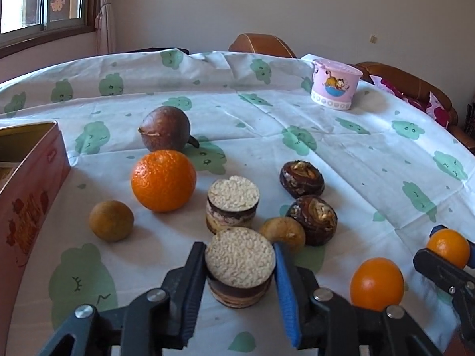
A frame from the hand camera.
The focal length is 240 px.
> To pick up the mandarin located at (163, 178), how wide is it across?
roughly 4.5 centimetres
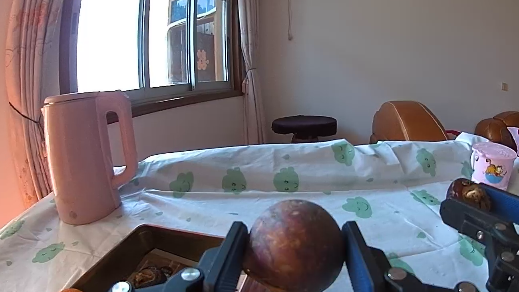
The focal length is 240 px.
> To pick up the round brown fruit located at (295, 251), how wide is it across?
roughly 4.5 centimetres
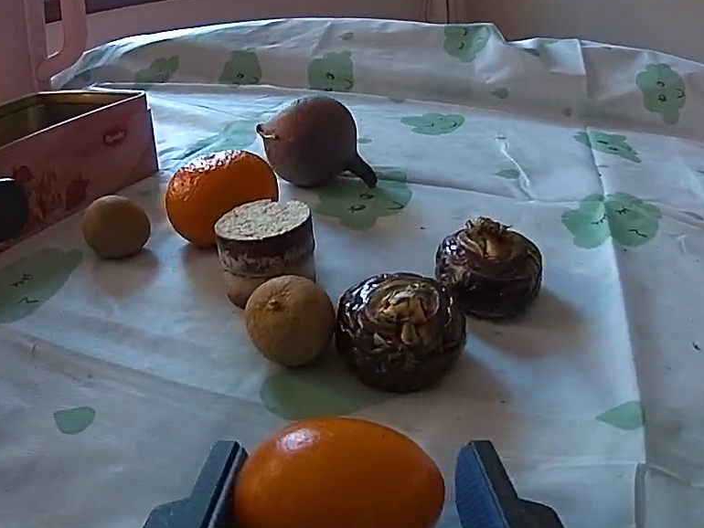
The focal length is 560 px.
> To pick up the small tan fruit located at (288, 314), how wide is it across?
roughly 2.5 centimetres
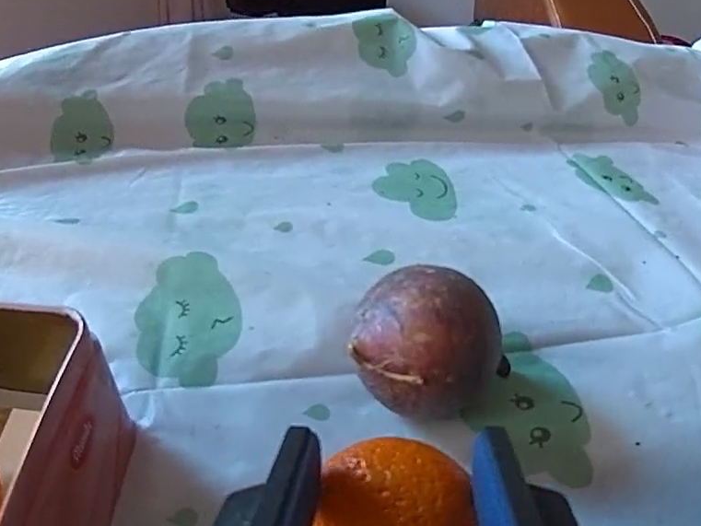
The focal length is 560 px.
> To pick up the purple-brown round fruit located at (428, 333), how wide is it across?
roughly 4.6 centimetres
